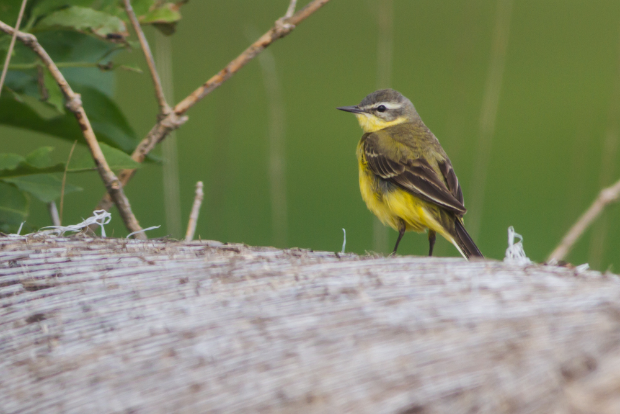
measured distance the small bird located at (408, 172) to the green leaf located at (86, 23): 0.23 m
